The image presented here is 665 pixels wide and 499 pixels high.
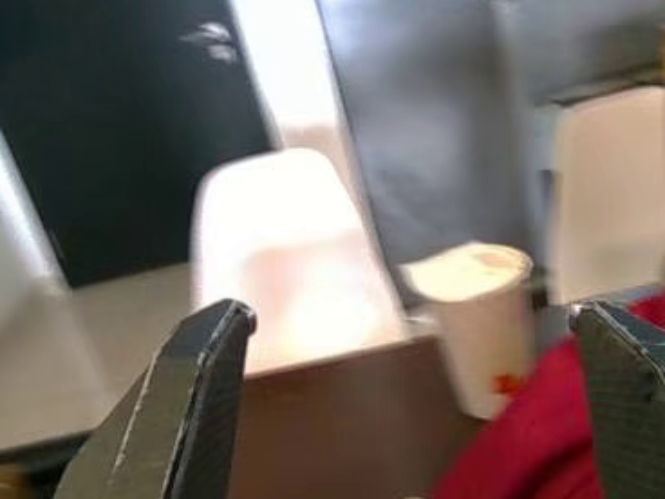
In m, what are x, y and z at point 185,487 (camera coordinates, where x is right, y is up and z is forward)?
(-0.015, -0.024, 0.076)

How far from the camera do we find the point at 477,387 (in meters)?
0.626

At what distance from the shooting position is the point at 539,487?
0.233 metres

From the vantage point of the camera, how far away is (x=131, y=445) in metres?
0.077

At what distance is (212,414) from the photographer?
8.7 centimetres

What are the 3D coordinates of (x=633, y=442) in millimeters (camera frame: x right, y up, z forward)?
(36, -23, 88)

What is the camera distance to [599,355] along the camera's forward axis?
0.101m

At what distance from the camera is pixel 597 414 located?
4.00 inches

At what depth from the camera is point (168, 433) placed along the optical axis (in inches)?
3.06

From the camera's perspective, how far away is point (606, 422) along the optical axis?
0.322ft

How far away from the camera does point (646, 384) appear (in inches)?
3.36
